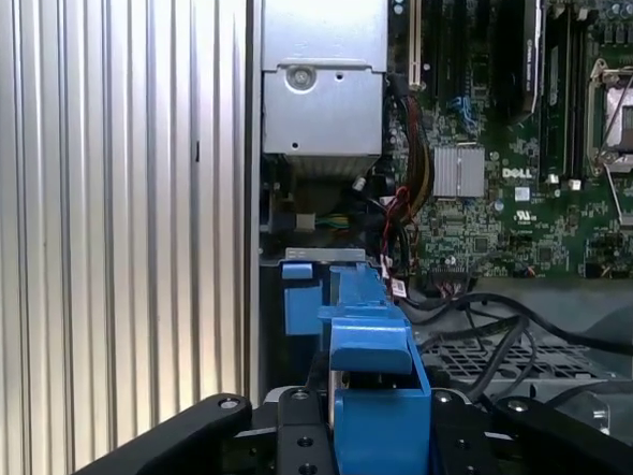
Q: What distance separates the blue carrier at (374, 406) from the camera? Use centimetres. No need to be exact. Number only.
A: 10
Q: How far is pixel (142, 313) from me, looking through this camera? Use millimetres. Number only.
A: 385
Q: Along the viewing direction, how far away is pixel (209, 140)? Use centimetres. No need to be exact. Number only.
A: 38
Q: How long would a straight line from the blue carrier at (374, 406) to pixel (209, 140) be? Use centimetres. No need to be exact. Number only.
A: 33
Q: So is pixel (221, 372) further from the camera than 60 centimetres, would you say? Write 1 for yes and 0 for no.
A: 0
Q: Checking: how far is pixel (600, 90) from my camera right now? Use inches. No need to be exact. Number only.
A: 14
